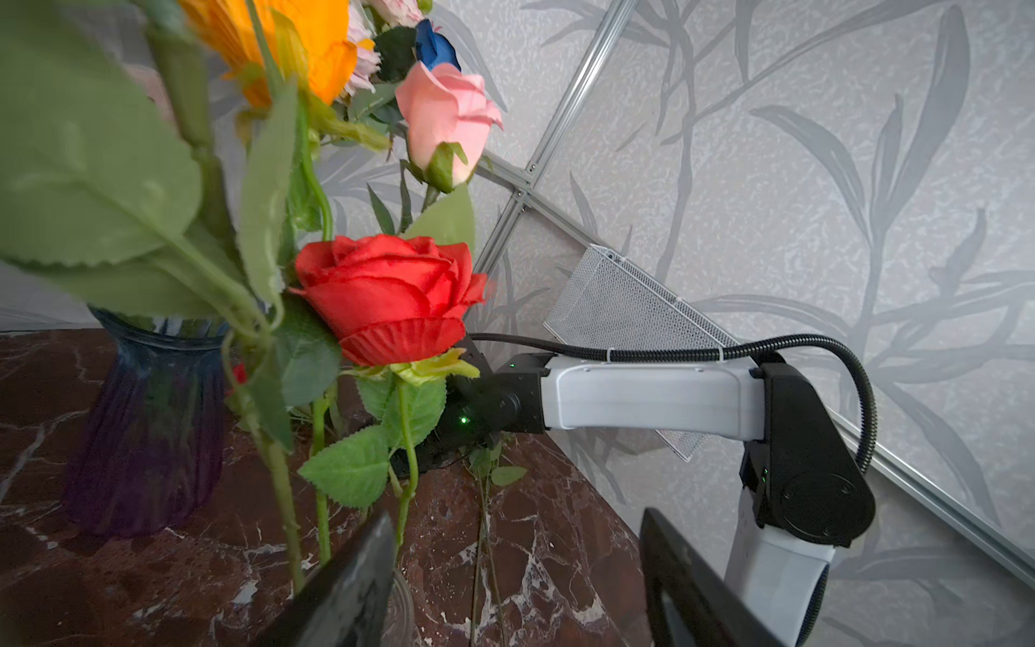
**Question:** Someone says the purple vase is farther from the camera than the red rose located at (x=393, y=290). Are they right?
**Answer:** yes

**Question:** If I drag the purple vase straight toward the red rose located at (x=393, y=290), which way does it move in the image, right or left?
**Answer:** right

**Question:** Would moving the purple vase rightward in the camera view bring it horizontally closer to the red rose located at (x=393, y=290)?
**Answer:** yes

